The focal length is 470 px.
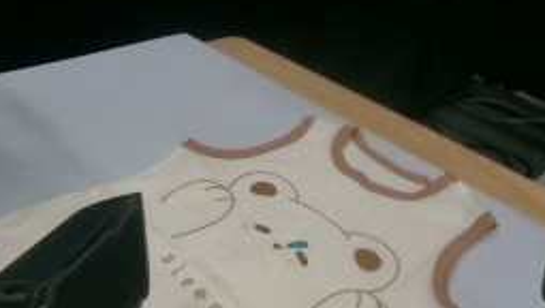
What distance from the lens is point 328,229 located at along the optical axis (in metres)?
0.36

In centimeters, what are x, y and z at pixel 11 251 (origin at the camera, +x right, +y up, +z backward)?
(-17.7, -6.7, -32.1)

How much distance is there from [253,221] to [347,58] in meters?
1.49

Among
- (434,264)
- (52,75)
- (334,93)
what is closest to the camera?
(434,264)

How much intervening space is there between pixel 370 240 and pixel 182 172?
0.17 m

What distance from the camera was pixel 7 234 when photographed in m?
0.33

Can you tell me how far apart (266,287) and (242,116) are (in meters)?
0.24

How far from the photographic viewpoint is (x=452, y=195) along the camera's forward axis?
0.41 m

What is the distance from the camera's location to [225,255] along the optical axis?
0.33m

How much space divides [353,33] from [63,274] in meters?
1.76

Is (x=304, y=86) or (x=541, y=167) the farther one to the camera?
(x=541, y=167)

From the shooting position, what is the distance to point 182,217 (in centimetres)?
36.2

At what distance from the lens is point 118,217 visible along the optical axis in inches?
3.32

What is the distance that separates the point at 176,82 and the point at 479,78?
77.90 inches

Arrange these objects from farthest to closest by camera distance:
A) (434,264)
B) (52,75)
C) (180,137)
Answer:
(52,75) > (180,137) > (434,264)

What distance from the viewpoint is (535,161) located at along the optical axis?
1.66 metres

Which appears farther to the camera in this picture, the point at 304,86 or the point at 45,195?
the point at 304,86

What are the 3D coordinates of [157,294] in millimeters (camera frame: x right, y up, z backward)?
(-74, -91, -299)

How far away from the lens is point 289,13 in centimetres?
179.0

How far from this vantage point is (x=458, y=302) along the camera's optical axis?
308 millimetres

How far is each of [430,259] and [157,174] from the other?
236 mm

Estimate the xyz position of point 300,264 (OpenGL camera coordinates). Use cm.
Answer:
(2.0, -7.9, -32.8)
